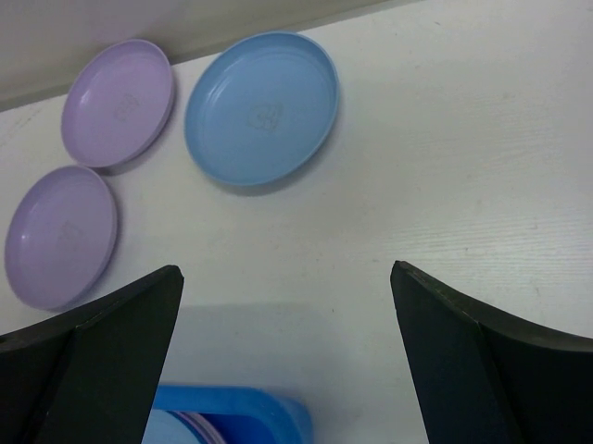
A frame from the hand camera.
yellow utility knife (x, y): Not found
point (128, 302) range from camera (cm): 10.4
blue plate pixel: (261, 105)
